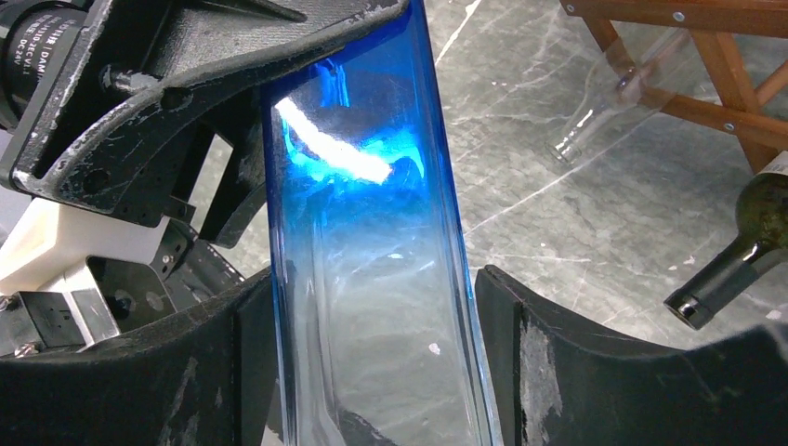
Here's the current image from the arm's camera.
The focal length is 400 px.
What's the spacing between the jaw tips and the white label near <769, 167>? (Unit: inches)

I'd put it at 12.5 inches.

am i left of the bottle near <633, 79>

Yes.

